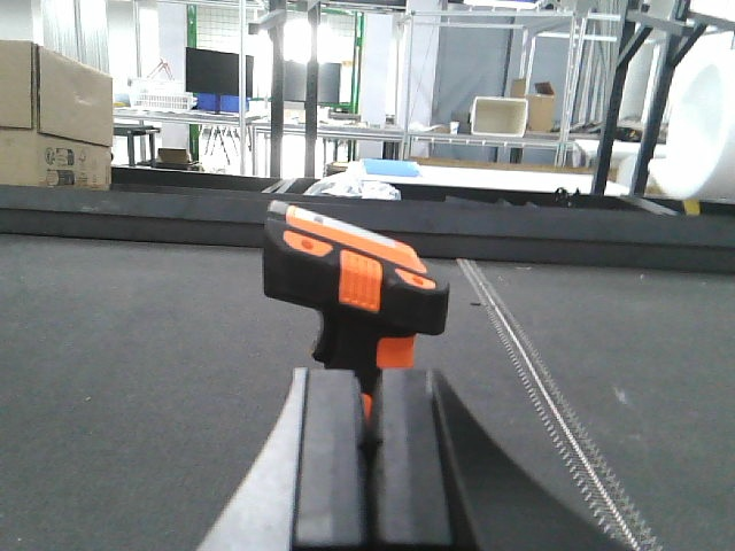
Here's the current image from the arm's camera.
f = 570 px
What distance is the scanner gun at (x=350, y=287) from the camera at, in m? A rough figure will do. ~0.28 m
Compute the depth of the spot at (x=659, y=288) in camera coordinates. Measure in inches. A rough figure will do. ~32 in
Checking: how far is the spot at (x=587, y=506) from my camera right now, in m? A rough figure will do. ~0.37 m
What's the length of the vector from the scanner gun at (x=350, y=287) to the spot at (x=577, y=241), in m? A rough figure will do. ~0.73 m
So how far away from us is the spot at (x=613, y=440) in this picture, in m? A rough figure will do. ~0.45 m
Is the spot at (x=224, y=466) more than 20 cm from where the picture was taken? yes
